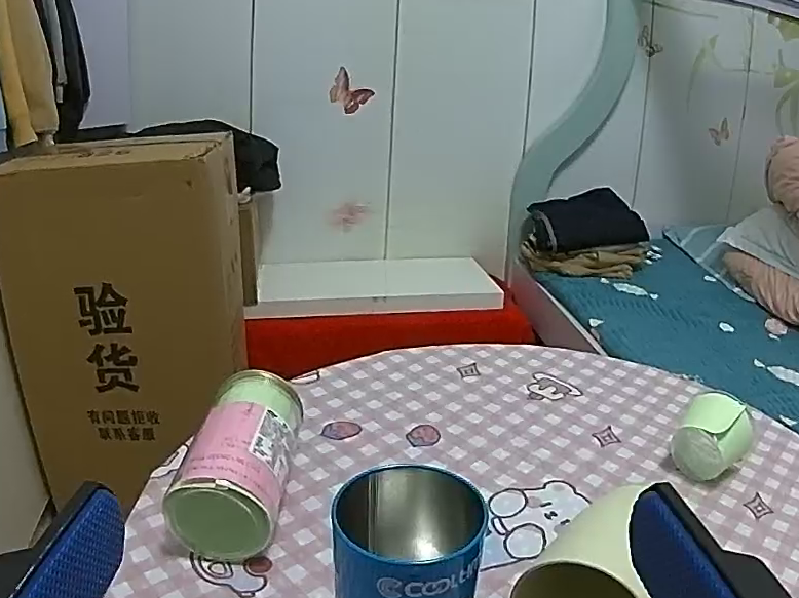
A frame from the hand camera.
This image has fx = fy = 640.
Which is at a greater distance from the camera, the pink can at pixel (232, 466) or the tall cardboard box at pixel (121, 302)? Tell me briefly.
The tall cardboard box, by depth.
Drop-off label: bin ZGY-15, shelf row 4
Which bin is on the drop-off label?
The drop-off label says bin ZGY-15.
Width across the pink can at pixel (232, 466), please. Report lengths in millimeters. Tell me briefly.
Close to 67 millimetres.
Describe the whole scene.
A round table with a pink and white checked cover holds a blue metal cup and several other rounded containers, some lying on their sides. Behind it are a big brown box with Chinese writing, a white panel on something red, and pale walls decorated with butterflies. A bed with teal bedding and folded clothes is on the right, and two dark gripper fingers show at the bottom edges.
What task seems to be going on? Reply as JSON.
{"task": "handling cups and containers on a table with a gripper"}
The tall cardboard box at pixel (121, 302) from the pink can at pixel (232, 466), distance? Report lengths in millimeters. Tell me briefly.
~838 millimetres
